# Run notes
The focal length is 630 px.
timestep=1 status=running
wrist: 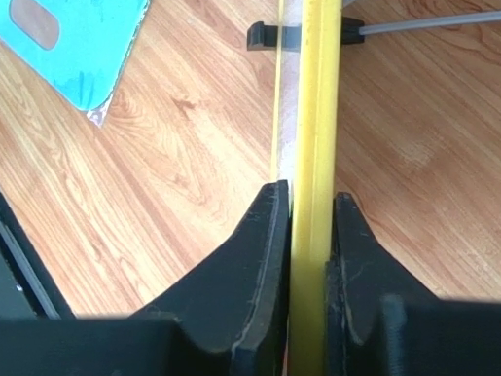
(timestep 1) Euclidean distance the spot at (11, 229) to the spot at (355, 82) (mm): 370
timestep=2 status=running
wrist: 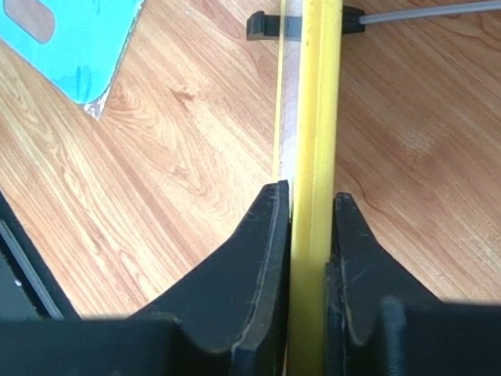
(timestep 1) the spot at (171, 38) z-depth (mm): 457
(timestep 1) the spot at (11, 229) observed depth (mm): 590
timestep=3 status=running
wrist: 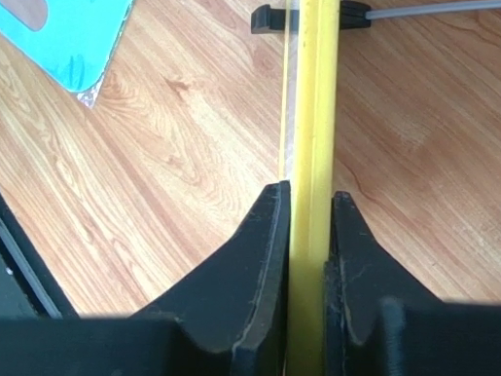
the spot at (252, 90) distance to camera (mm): 412
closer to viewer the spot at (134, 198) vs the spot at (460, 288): spot at (460, 288)
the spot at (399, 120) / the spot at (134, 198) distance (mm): 219
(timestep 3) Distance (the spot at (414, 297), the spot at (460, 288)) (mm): 274
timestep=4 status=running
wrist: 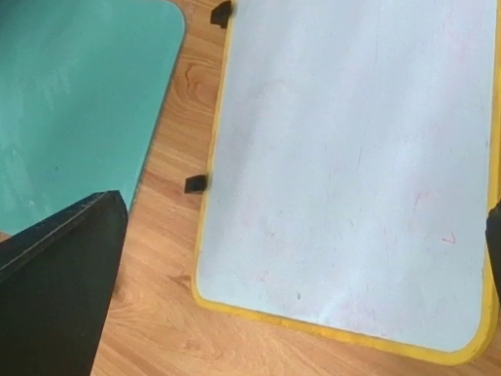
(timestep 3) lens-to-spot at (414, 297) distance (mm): 85
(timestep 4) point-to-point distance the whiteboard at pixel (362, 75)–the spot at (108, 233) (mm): 264
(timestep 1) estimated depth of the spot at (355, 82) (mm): 365
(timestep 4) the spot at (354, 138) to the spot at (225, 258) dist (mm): 150
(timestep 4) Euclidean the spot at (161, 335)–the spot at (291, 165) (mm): 211
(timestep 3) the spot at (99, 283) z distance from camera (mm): 511
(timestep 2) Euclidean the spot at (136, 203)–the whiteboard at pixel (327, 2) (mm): 400
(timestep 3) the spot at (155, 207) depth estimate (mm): 470
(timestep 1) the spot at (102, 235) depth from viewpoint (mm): 511
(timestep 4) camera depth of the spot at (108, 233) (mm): 143
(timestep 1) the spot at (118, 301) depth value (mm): 503
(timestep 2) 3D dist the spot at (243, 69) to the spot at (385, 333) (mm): 391
